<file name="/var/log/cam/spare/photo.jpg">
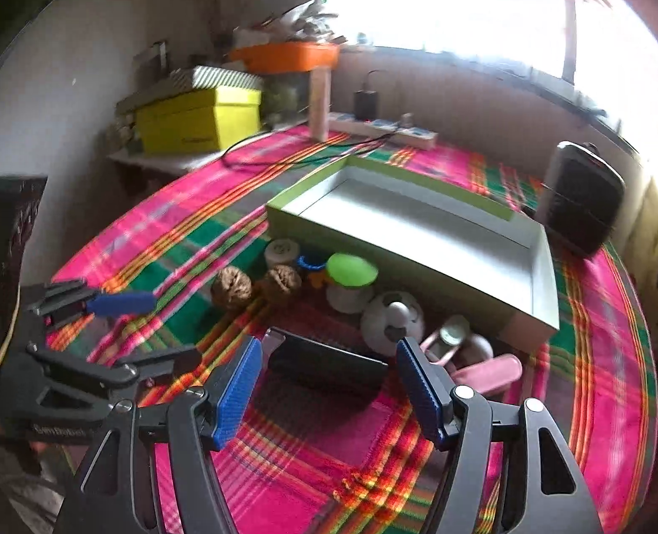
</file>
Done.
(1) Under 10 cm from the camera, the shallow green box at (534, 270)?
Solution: No.
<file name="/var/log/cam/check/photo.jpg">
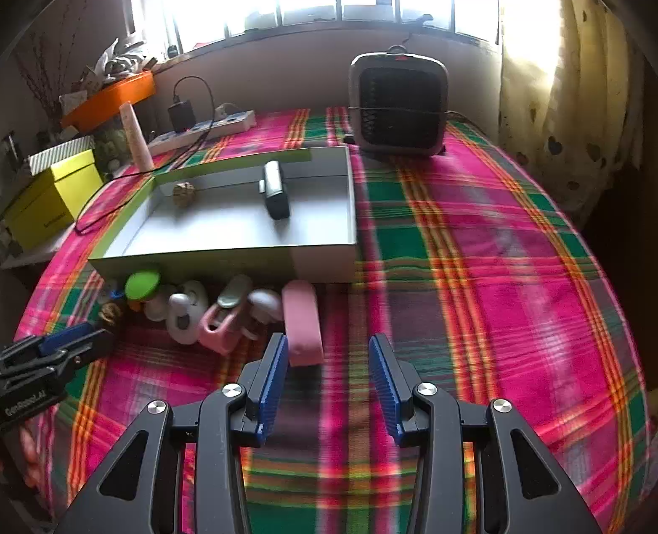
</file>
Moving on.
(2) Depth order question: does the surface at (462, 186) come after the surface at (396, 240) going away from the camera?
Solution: Yes.
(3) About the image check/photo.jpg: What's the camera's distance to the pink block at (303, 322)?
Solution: 13.2 cm.
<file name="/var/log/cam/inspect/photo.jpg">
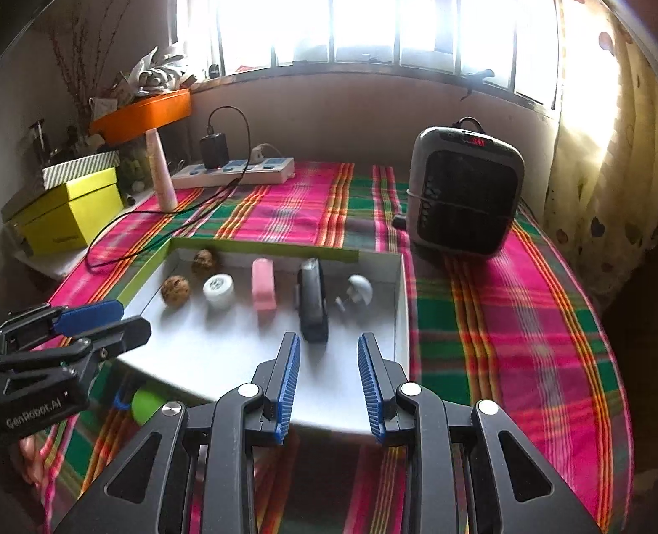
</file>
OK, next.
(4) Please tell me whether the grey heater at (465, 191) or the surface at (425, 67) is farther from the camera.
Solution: The surface at (425, 67).
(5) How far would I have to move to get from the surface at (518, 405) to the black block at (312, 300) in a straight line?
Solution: 18.1 cm.
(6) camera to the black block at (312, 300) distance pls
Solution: 18.6 cm.
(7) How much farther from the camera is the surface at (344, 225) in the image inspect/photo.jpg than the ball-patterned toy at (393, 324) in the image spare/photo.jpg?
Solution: 16.0 cm.
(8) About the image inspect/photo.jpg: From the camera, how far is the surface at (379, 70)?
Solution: 43.0 cm.
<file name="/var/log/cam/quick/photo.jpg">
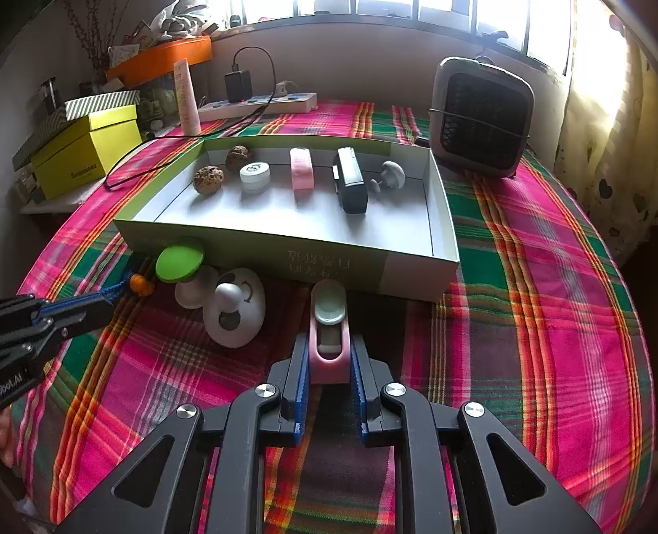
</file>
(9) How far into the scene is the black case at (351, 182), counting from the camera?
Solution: 17.9 cm.
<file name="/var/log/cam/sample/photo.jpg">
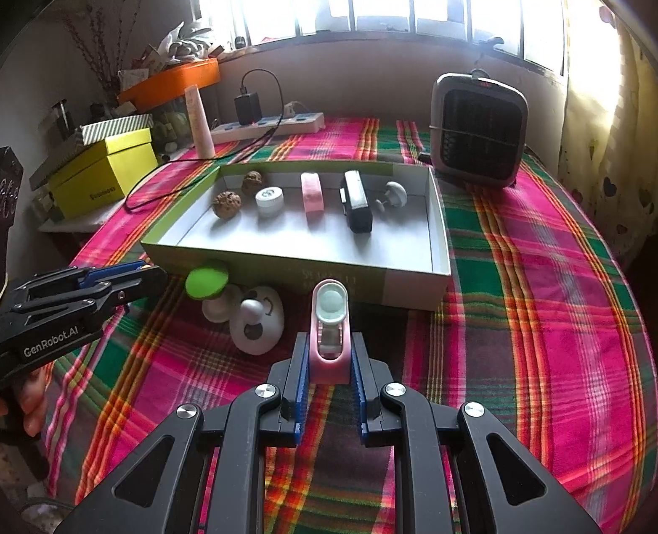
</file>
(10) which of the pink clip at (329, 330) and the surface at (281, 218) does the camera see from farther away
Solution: The surface at (281, 218).
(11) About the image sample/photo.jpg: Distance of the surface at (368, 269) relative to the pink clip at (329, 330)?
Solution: 4.7 cm.
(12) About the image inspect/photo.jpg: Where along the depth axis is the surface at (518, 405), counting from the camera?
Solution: 13.5 cm.
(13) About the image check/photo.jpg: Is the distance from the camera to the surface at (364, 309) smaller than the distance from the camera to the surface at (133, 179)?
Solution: Yes.
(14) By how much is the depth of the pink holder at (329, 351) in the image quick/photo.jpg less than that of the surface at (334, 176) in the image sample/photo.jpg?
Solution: 15.3 cm.
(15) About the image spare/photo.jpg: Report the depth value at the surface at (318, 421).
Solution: 12.2 cm.
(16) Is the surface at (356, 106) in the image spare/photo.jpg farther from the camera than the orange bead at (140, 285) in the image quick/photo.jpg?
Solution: Yes.
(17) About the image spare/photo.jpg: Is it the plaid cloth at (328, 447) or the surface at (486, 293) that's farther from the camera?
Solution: The surface at (486, 293).
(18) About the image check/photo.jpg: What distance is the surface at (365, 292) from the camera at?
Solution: 16.9 cm.
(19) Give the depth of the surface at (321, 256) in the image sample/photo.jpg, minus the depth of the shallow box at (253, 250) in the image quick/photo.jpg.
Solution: 6.4 cm.
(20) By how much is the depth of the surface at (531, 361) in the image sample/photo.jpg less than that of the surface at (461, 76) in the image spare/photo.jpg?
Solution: 30.8 cm.
